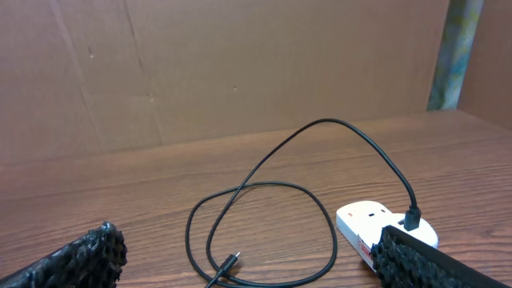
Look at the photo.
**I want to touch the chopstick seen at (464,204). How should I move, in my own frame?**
not in frame

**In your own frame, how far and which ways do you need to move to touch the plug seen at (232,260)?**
left 0.025 m, down 0.167 m, forward 0.135 m

